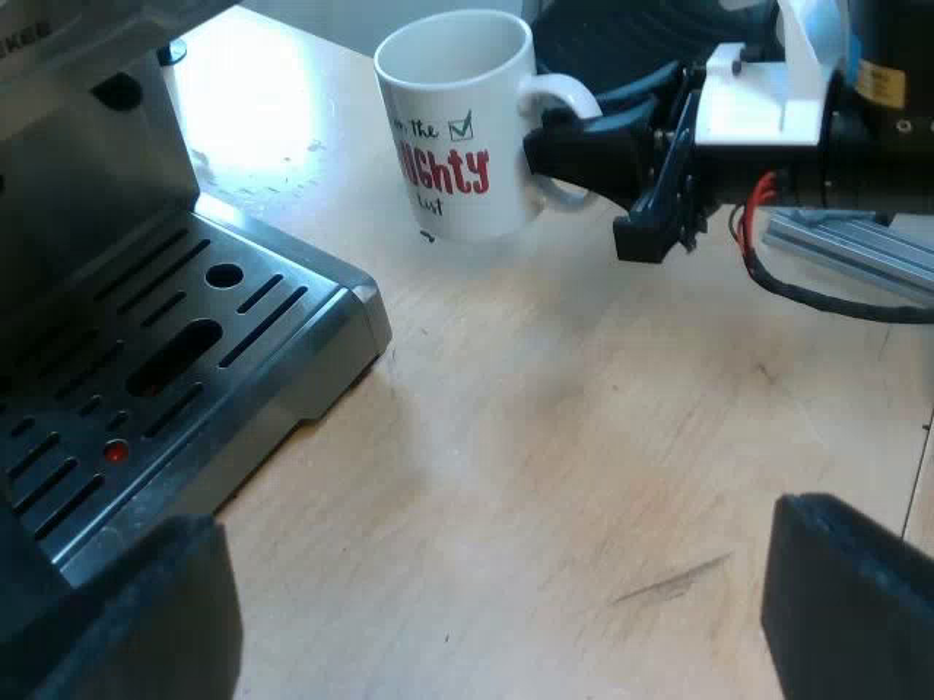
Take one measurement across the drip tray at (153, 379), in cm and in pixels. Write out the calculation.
Physical span: about 19.2 cm
Edges: (10, 487), (331, 258)
Apparent span = sqrt((331 - 10)^2 + (487 - 258)^2) = 394 px
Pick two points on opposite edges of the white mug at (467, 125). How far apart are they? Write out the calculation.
Physical span: about 10.1 cm
Edges: (396, 144), (589, 93)
Apparent span = sqrt((589 - 396)^2 + (144 - 93)^2) = 200 px
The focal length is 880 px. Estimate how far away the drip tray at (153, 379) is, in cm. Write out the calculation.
Distance = focal length * physical span / apparent span = 880 * 19.2 / 394 = 42.9 cm
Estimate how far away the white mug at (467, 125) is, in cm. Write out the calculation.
Distance = focal length * physical span / apparent span = 880 * 10.1 / 200 = 44.4 cm
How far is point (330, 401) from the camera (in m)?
0.47
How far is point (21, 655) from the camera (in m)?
0.08
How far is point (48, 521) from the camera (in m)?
0.36
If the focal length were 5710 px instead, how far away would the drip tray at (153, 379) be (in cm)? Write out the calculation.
Distance = focal length * physical span / apparent span = 5710 * 19.2 / 394 = 278.3 cm
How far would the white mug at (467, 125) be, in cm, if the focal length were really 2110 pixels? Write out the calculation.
Distance = focal length * physical span / apparent span = 2110 * 10.1 / 200 = 106.6 cm
